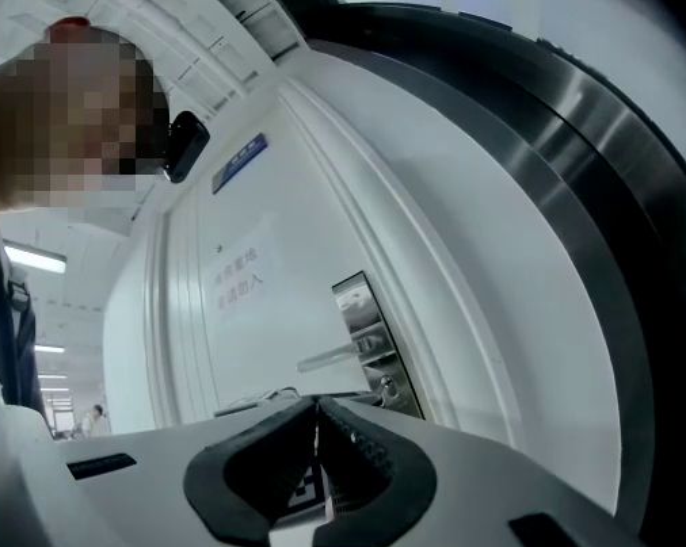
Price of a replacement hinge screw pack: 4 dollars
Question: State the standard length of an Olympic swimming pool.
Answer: An Olympic swimming pool is 50 meters long.

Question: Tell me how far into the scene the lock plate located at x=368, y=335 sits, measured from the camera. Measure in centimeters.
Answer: Maybe 33.7 cm.

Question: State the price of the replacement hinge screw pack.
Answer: The replacement hinge screw pack costs 4 dollars.

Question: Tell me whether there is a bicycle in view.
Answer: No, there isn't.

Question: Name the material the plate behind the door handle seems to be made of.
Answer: Shiny metal.

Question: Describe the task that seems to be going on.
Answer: The gripper seems to be approaching a door handle to open a white door.

